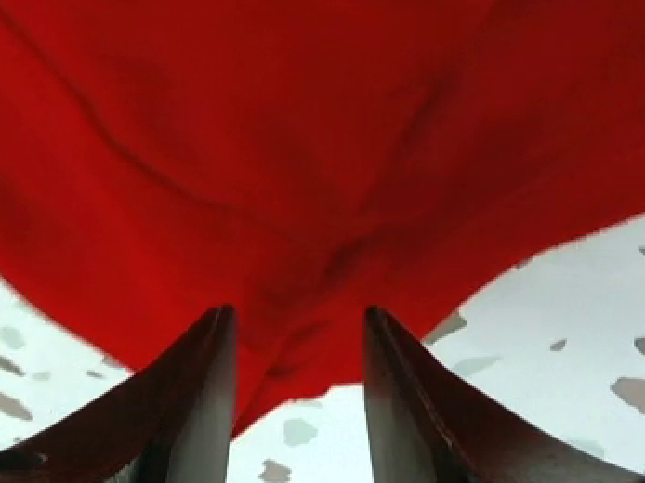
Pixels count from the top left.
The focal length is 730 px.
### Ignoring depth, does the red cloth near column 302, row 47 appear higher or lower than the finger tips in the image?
higher

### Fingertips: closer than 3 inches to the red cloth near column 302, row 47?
yes

